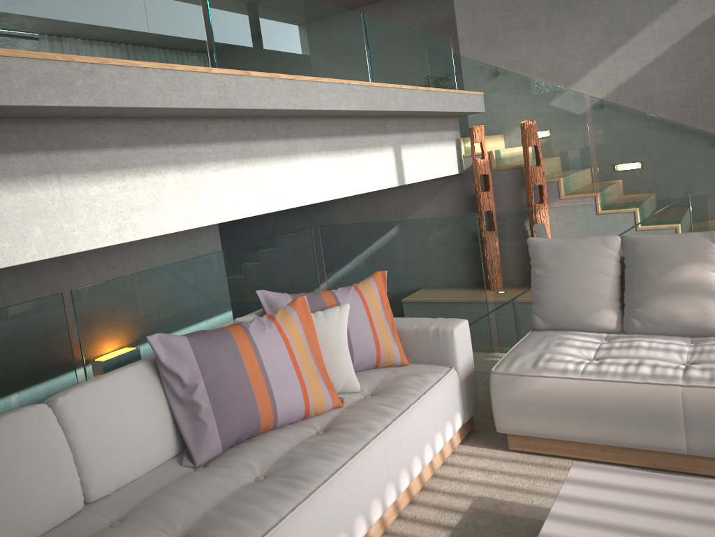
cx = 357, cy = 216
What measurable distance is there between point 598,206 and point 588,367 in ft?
4.62

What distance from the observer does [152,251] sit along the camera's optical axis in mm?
5016

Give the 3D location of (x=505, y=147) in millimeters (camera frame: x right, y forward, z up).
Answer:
(1485, 6205, 697)

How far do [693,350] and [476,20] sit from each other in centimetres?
564

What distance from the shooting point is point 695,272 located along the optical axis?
9.58 ft

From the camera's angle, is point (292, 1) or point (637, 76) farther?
point (637, 76)

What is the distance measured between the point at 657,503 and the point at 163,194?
2.42 meters

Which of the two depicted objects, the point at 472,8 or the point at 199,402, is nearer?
the point at 199,402

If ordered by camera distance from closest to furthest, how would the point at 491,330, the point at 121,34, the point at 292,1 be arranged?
the point at 121,34 → the point at 292,1 → the point at 491,330

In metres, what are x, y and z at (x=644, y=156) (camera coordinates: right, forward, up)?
(2.58, 5.55, 0.54)

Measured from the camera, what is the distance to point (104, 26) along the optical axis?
108 inches

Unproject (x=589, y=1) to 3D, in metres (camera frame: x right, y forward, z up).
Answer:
(2.57, 6.83, 2.38)

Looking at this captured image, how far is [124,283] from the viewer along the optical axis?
3.42 meters

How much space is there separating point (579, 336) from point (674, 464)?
786 mm

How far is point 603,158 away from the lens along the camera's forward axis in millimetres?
5736

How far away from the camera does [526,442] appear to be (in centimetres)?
281

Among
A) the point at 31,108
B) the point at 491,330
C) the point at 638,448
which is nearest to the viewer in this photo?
the point at 31,108

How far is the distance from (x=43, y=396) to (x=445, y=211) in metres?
4.42

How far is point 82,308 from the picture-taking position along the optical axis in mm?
3189

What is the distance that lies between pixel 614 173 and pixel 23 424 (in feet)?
17.0

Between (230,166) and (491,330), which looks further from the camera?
(491,330)

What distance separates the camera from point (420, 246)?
447cm

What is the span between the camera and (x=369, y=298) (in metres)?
3.06
